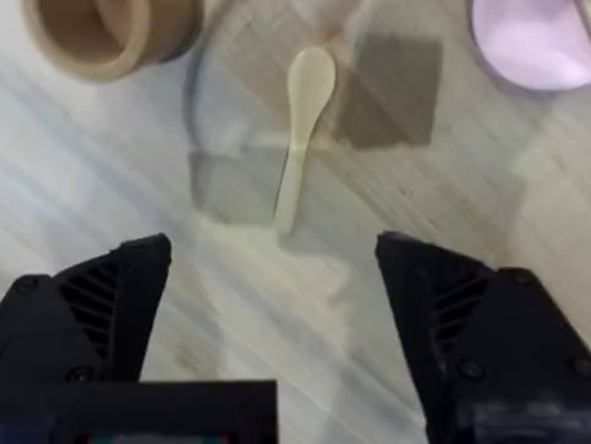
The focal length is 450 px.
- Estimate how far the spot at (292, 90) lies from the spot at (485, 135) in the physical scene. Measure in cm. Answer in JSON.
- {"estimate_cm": 10.5}
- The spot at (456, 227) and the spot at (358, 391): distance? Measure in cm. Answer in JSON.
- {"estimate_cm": 15.6}
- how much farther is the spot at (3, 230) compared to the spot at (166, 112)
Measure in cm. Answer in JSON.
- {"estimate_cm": 6.0}
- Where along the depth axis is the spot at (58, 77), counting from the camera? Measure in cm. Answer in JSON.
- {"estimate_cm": 25.8}
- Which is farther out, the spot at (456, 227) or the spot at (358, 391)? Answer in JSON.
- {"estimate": "spot at (358, 391)"}
